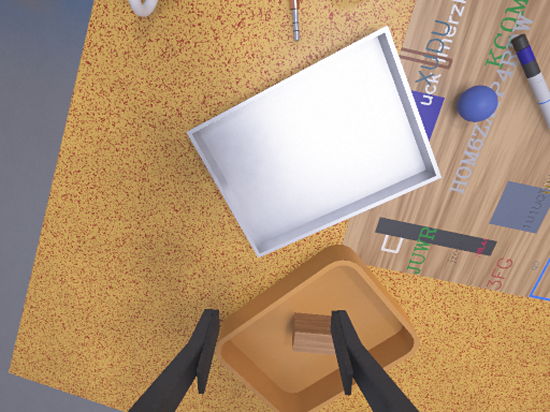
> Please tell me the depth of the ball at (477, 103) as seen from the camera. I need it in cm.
34.5 cm.
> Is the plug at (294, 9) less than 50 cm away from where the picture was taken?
Yes.
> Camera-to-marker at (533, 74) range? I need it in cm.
35.7 cm.
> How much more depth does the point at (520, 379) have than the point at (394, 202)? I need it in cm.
8.5 cm.
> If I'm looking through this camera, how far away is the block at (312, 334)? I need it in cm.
43.4 cm.
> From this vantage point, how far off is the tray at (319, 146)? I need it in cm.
39.6 cm.
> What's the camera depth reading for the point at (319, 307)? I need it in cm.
46.8 cm.
